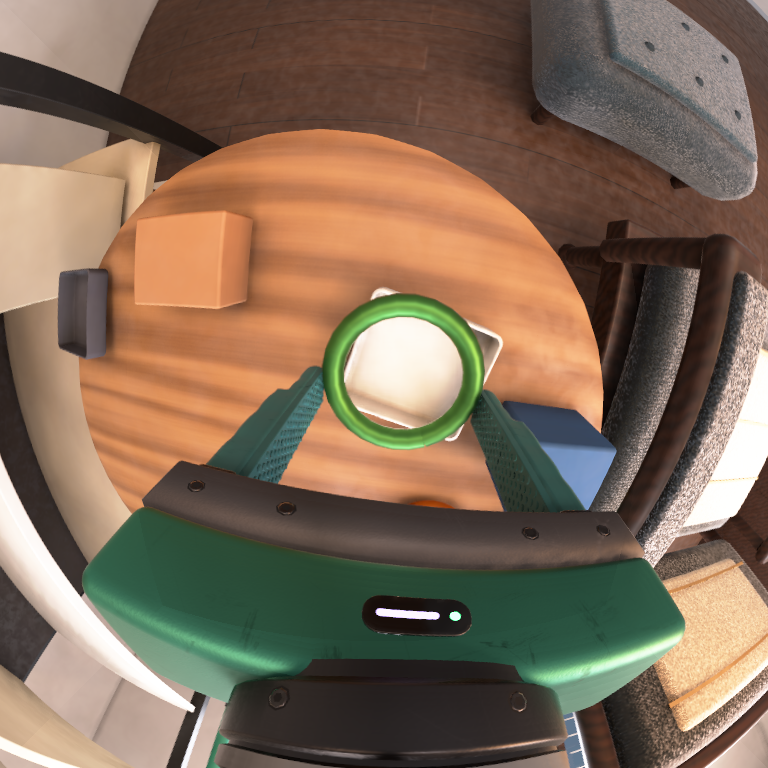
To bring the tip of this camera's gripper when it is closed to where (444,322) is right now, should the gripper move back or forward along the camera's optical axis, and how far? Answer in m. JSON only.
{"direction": "back", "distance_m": 0.030}

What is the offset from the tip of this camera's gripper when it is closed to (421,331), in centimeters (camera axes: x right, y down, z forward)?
(2.3, -5.4, 7.7)

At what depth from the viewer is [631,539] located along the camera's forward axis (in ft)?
0.21

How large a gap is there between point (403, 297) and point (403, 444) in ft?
0.30

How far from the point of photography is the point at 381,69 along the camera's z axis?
2.577 feet

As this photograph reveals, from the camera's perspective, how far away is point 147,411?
335 mm

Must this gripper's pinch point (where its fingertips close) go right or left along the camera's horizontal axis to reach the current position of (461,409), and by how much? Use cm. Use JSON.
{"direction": "right", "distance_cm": 3.7}

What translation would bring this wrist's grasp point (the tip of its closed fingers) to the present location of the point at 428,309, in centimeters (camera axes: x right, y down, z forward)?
(1.4, -4.8, -3.2)

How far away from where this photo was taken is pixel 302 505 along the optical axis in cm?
7.1

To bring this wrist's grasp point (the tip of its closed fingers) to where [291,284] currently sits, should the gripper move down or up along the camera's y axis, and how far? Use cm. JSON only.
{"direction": "up", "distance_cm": 9.7}

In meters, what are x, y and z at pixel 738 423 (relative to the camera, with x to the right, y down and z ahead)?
(0.983, 0.110, 0.518)

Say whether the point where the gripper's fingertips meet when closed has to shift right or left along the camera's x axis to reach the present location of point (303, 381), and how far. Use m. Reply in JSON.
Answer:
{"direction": "left", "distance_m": 0.054}

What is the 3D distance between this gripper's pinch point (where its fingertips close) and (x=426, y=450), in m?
0.14

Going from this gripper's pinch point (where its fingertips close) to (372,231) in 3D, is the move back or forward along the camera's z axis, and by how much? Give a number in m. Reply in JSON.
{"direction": "forward", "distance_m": 0.052}

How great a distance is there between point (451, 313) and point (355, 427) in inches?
3.54

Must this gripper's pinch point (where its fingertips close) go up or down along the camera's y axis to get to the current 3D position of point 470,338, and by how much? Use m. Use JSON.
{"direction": "up", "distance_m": 0.033}

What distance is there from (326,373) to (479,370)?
0.295ft

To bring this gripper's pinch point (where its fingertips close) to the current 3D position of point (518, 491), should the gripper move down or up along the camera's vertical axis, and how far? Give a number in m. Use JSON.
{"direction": "down", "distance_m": 0.036}

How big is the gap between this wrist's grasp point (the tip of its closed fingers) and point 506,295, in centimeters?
14.7

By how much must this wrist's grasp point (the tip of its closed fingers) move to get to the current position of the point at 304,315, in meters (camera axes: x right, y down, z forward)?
(-0.082, -0.070, 0.080)
